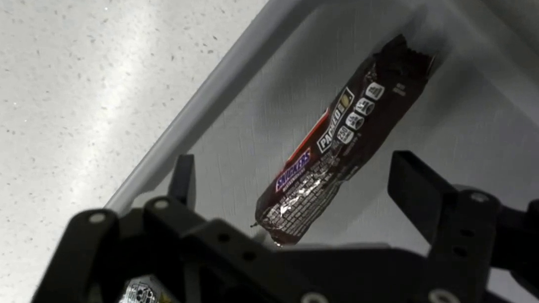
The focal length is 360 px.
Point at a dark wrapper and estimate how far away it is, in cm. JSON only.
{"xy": [378, 94], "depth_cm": 17.2}
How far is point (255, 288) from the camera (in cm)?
7.6
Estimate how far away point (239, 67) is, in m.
0.193
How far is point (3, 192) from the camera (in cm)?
28.7
